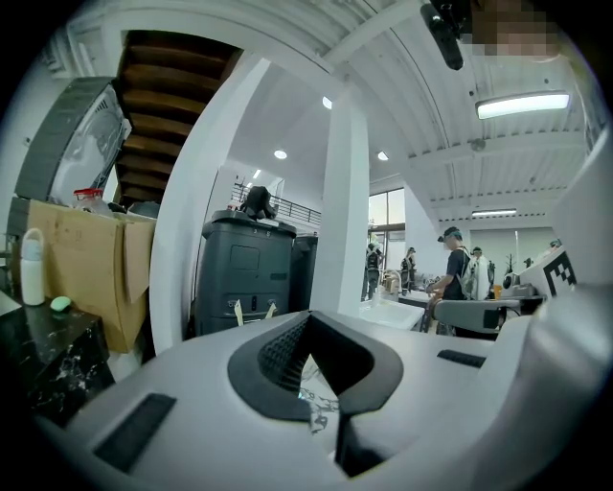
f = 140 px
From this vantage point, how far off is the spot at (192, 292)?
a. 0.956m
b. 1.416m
b.
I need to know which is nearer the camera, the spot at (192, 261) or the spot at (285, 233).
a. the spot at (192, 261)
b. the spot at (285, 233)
b.
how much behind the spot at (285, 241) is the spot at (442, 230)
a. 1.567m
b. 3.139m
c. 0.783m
b.
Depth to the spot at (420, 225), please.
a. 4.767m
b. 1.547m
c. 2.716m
a.
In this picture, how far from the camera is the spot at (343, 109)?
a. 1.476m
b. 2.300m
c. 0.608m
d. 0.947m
d.
